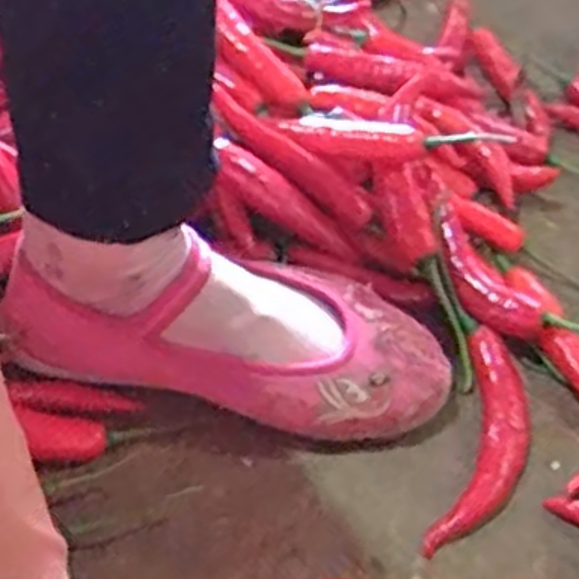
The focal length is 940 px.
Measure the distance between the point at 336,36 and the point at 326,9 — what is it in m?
0.03

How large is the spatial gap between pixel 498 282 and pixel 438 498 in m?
0.12

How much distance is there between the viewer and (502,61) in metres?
0.63

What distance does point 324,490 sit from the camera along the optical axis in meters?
0.46

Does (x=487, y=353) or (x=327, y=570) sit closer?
(x=327, y=570)

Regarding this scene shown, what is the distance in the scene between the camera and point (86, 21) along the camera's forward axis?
0.38m

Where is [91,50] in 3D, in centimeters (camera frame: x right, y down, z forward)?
(-8.2, -9.9, 38.4)

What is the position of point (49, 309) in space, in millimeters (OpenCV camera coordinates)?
(-118, 10, 458)

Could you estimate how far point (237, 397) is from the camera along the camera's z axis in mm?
459

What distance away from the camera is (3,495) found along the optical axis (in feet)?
0.96

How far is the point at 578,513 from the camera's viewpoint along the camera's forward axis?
1.478 feet

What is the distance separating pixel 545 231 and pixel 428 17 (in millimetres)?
217

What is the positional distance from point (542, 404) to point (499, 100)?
0.730 feet

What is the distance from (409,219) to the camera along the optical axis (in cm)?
52.1

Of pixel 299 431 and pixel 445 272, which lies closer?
pixel 299 431

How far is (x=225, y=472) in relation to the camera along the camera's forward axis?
1.507 feet

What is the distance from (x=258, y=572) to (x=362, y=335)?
0.12 metres

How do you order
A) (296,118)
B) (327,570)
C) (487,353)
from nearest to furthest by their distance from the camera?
(327,570), (487,353), (296,118)

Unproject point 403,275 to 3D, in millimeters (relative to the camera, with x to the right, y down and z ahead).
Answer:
(62, -8, 518)

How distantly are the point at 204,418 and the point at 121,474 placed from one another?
0.05 metres

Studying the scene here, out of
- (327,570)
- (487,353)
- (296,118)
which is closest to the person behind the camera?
(327,570)

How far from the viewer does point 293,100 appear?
0.55m
